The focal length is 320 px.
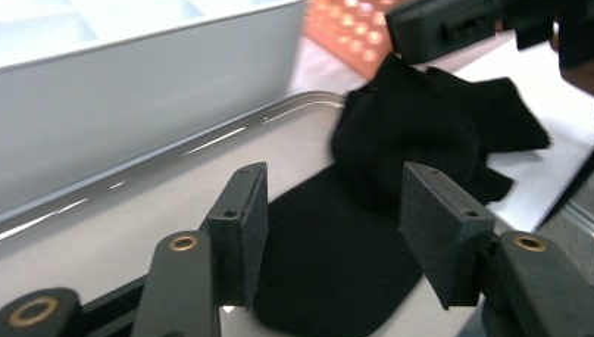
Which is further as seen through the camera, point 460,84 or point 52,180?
point 460,84

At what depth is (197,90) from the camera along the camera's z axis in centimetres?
18.0

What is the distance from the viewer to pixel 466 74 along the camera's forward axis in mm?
306

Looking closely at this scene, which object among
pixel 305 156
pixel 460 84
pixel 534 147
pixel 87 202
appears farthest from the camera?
pixel 460 84

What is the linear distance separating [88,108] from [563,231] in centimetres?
134.8

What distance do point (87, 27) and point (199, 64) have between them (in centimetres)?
8.1

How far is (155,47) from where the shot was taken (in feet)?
0.474

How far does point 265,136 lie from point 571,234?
126.4 cm

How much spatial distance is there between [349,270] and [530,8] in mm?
140

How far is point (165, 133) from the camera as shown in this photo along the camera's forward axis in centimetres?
18.7

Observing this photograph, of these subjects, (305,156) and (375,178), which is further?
(305,156)

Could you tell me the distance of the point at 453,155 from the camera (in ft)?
0.608

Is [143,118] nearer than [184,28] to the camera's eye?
No

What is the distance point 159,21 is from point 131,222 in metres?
0.137

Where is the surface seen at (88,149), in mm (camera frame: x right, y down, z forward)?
(-104, -10, 161)

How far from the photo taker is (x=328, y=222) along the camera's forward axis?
173 millimetres

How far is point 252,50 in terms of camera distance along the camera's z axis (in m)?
0.185

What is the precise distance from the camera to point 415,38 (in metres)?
0.144

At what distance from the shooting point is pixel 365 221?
6.98 inches

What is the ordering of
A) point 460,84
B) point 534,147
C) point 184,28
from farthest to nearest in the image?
point 460,84
point 534,147
point 184,28

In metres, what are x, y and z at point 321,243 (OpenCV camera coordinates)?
(0.013, 0.039, 0.165)

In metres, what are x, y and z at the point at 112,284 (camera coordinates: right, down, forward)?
(-0.084, 0.053, 0.145)
